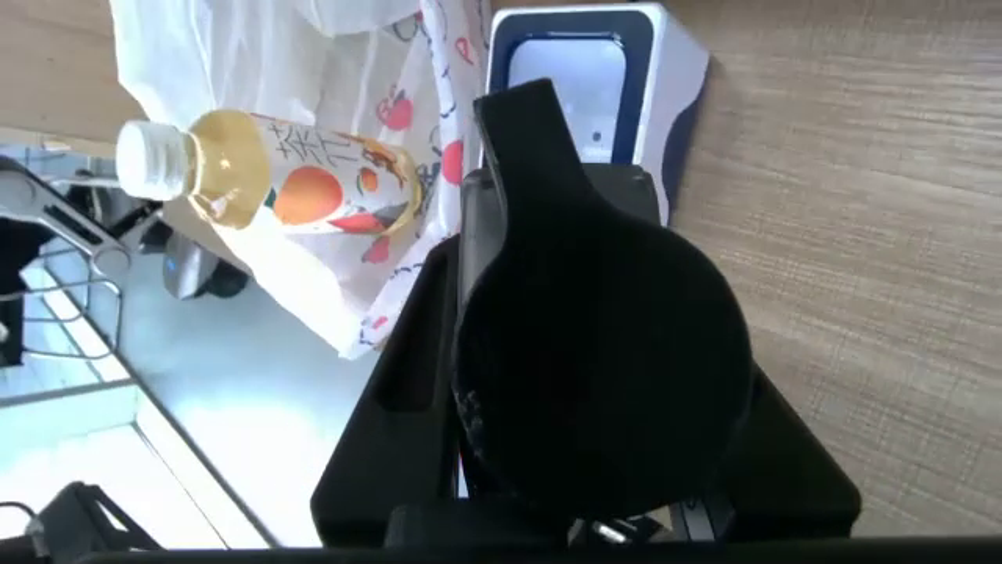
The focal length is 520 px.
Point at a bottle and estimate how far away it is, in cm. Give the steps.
Location: (329, 182)
Opposite edges: (118, 147), (418, 204)
Apparent size = sqrt((418 - 118)^2 + (204 - 147)^2) = 305 px
True size: about 17.8 cm
Depth = focal length * true size / apparent size = 520 * 17.8 / 305 = 30.3 cm
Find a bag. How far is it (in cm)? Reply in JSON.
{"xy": [276, 60], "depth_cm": 41.4}
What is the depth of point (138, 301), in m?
2.446
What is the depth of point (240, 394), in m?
1.862
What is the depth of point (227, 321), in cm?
192.8
